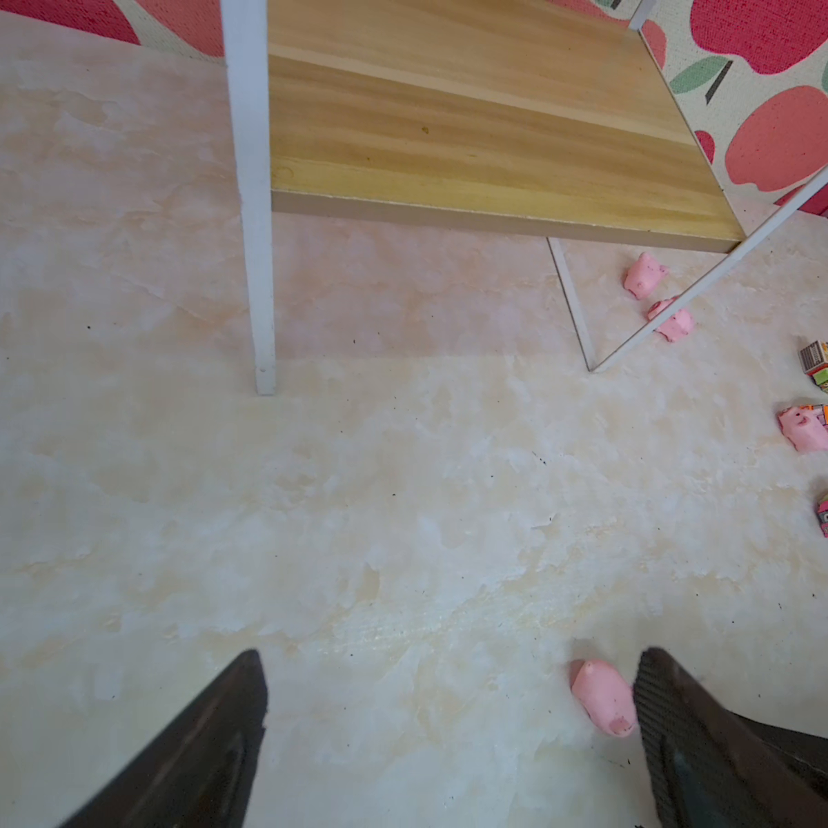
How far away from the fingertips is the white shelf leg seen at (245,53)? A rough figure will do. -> 17 centimeters.
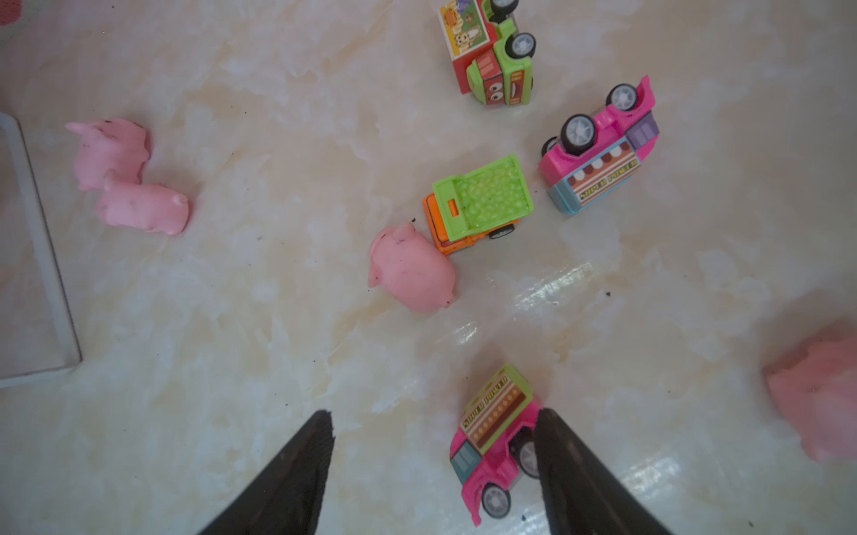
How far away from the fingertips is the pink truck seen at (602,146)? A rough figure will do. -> 12 centimeters.
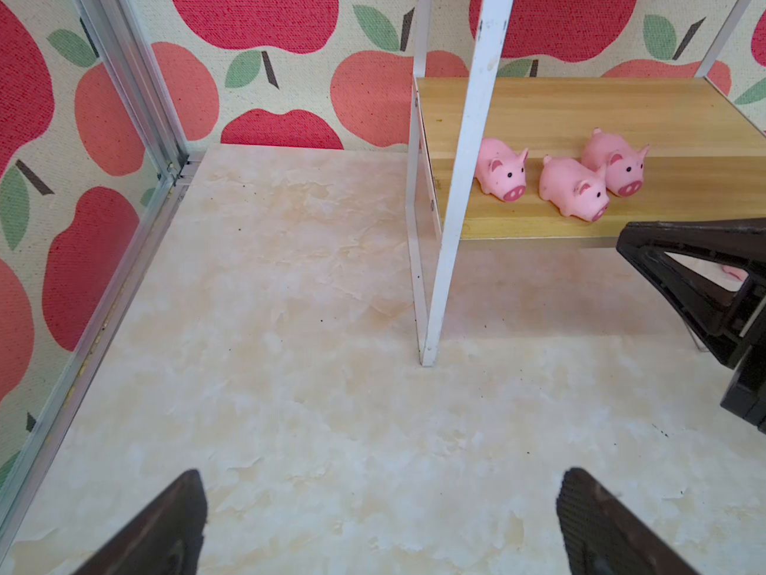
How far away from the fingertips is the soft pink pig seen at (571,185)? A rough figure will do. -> 23 centimeters.
